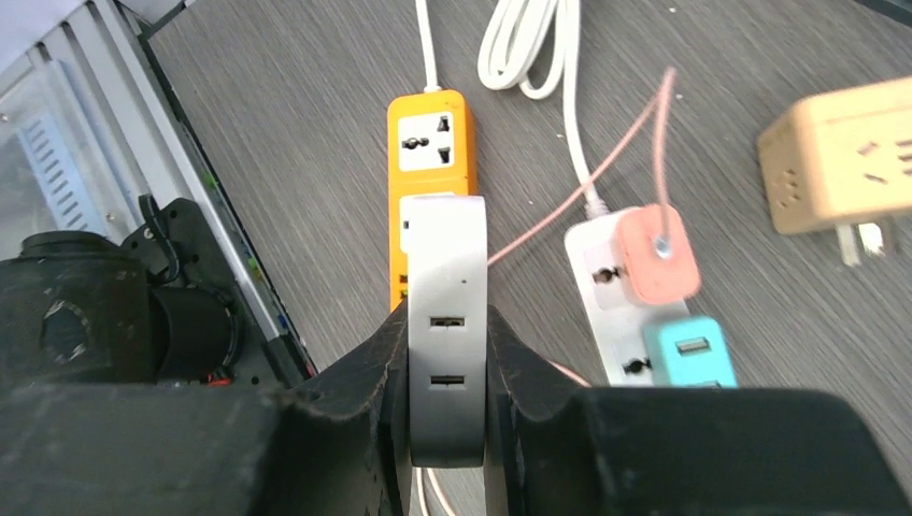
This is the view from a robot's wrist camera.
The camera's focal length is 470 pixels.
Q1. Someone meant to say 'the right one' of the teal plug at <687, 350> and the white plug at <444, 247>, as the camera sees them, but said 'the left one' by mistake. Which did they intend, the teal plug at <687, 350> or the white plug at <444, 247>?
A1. the teal plug

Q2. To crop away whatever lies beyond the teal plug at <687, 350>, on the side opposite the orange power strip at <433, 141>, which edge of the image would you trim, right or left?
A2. right

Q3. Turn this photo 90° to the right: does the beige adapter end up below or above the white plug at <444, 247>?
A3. below

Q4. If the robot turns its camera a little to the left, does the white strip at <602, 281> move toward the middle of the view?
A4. no

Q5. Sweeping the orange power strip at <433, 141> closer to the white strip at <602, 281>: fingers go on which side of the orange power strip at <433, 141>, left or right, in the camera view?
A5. left

